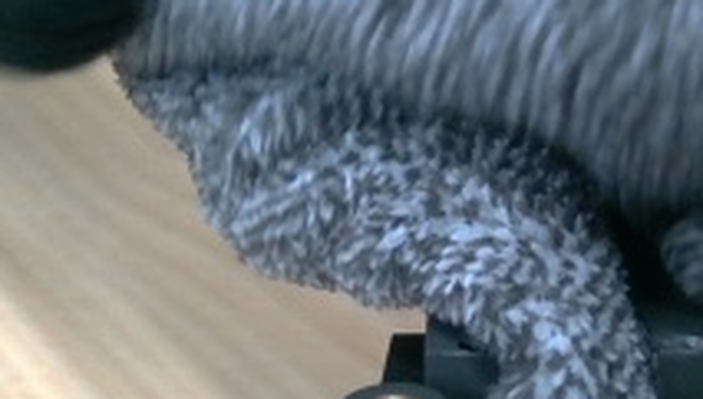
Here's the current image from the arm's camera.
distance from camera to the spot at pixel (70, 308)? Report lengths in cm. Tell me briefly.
18.8 cm or so.
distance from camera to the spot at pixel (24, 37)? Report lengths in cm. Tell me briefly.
9.6 cm or so.
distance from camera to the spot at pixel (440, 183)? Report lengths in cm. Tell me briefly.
8.3 cm or so.
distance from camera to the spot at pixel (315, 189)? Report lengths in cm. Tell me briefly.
8.8 cm or so.
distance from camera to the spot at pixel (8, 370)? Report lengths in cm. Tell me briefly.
18.1 cm or so.
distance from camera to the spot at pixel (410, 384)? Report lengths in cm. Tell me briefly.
7.7 cm or so.
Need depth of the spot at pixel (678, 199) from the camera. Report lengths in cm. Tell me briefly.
Approximately 7.8 cm.
